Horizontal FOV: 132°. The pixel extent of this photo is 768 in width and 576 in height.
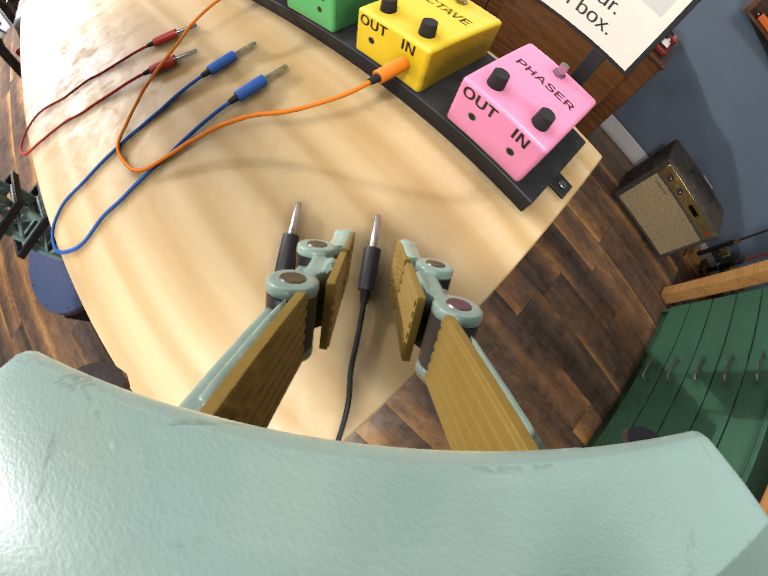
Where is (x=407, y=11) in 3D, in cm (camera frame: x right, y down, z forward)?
(2.2, -25.5, 23.2)

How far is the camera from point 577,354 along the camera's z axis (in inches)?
44.20

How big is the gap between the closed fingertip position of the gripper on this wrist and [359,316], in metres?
0.06

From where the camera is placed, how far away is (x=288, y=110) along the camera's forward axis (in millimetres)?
244

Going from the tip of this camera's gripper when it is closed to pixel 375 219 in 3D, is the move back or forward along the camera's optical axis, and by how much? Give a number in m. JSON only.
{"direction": "forward", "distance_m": 0.063}

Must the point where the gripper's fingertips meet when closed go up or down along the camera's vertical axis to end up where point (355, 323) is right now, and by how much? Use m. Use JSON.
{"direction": "down", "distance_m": 0.038}

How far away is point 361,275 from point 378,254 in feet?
0.07

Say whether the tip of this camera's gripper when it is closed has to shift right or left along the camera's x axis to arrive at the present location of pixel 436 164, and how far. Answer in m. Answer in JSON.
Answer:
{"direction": "right", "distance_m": 0.056}

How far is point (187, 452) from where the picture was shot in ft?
0.08

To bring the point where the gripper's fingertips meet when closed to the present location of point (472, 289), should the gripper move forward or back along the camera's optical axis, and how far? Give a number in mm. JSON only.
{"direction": "forward", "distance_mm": 72}

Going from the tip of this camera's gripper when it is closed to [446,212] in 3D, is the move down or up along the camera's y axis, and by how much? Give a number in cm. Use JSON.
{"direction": "up", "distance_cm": 5.5}

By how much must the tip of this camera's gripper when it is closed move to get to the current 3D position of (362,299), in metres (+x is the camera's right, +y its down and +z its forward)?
(-0.009, 0.020, 0.050)

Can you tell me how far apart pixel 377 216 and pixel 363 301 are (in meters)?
0.07

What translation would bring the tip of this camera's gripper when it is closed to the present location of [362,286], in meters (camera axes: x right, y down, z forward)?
(-0.009, 0.010, 0.049)

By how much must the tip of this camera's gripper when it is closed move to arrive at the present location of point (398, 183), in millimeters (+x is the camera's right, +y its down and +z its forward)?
(20, -81, 82)

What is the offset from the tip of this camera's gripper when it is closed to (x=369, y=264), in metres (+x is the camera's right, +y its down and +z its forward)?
(-0.004, -0.007, 0.052)

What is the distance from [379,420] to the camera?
100.5 centimetres

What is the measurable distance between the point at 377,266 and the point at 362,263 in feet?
0.04

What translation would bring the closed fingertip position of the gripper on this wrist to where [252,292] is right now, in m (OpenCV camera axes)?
(-0.098, 0.014, 0.051)

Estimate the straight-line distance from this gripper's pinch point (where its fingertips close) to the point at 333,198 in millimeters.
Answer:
104
